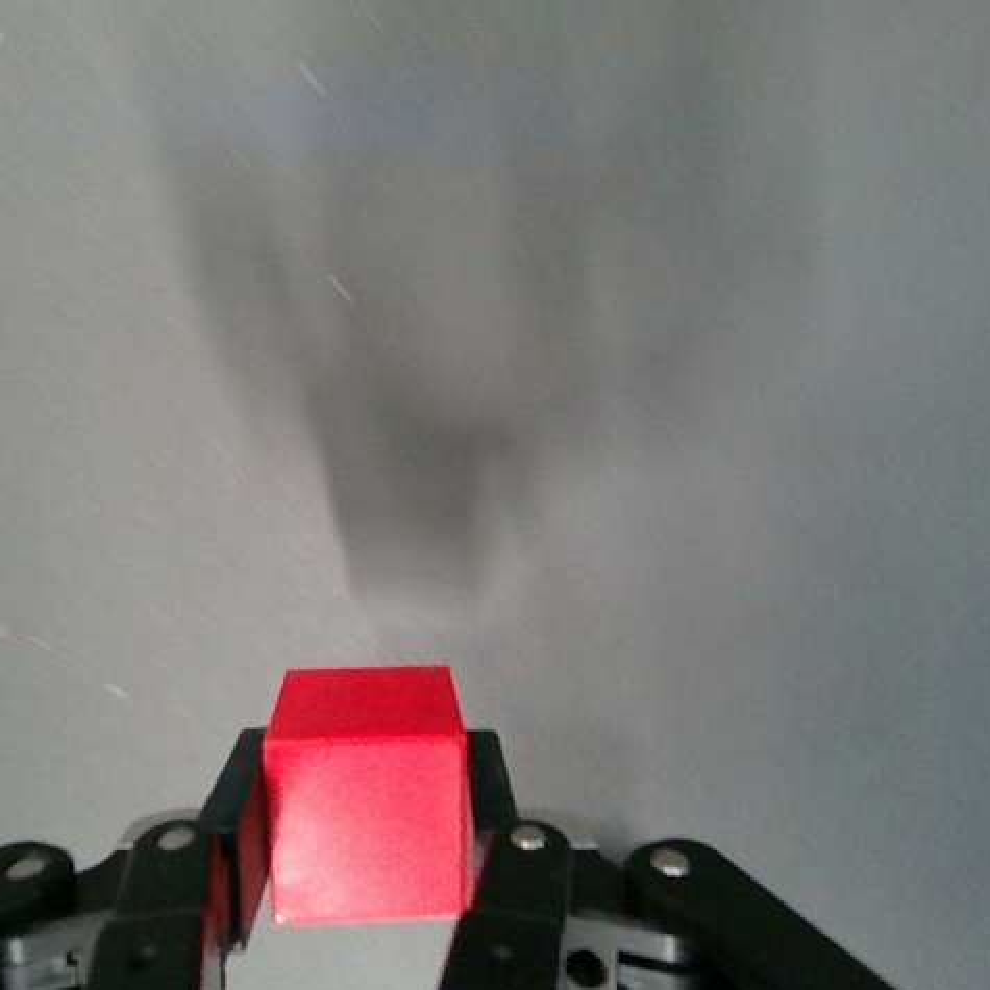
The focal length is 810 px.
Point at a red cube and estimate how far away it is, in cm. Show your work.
Location: (365, 759)
Edge pixels: (360, 670), (374, 920)
Span in pixels = √((374 − 360)² + (920 − 670)²) = 250 px
Physical span ≈ 4.3 cm
Distance = focal length × physical span ÷ span in pixels = 810 × 4.3 ÷ 250 = 13.9 cm
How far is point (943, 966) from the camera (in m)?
0.253
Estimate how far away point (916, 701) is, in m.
0.223
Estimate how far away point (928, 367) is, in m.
0.193
